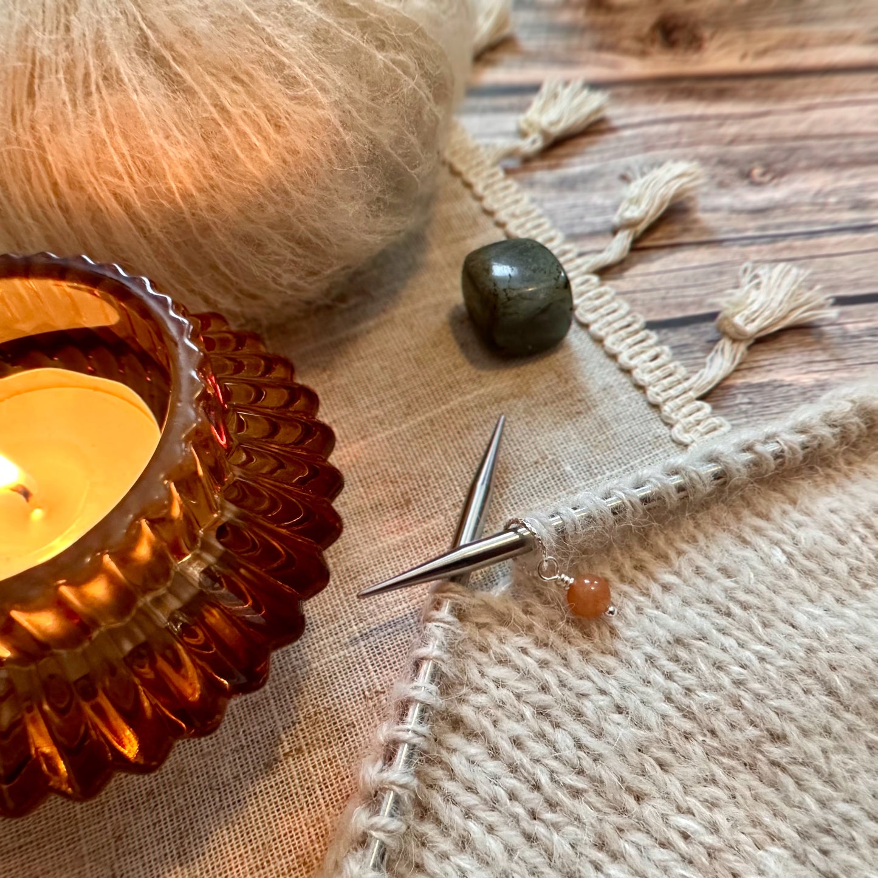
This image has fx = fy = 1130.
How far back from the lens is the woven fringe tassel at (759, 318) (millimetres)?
224 millimeters

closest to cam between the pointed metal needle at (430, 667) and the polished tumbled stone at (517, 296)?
the pointed metal needle

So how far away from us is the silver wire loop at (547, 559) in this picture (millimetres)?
193 millimeters

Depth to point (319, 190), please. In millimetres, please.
199 millimeters

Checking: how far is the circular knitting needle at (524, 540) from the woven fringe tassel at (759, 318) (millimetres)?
72 millimeters

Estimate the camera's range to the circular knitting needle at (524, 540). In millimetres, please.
191 millimeters

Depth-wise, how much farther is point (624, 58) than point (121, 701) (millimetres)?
113 millimeters

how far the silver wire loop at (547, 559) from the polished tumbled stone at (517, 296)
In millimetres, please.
54 millimeters

